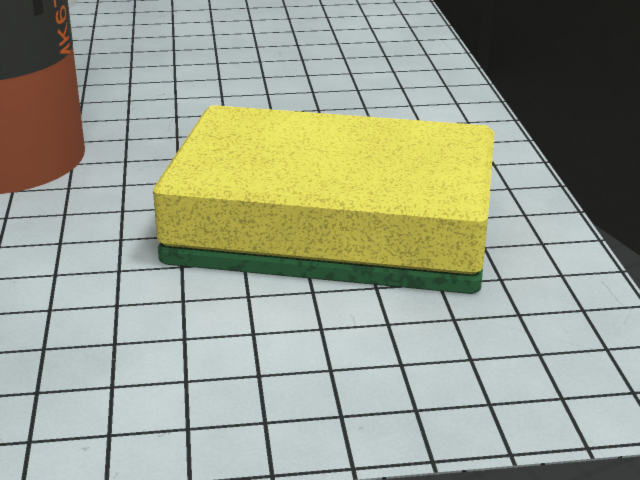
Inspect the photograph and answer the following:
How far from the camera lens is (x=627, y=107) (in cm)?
249.0

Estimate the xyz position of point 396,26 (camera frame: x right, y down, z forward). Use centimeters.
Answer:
(3.6, -10.1, 50.7)

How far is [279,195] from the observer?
30.2 centimetres

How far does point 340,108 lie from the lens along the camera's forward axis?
422 millimetres

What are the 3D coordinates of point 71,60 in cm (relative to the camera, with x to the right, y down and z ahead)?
(-8.5, -6.1, 36.4)

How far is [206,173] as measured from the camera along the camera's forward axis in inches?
12.35

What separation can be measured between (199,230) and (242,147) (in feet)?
0.110

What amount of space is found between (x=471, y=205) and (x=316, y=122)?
0.071m

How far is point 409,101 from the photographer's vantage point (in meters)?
0.428

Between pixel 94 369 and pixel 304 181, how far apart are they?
0.266 feet

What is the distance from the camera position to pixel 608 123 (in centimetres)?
241.1

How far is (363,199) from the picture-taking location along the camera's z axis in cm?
30.0

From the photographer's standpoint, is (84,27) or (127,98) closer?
(127,98)

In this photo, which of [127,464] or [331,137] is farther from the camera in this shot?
[331,137]

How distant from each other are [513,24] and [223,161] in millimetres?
2794

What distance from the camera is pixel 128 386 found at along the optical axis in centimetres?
26.9
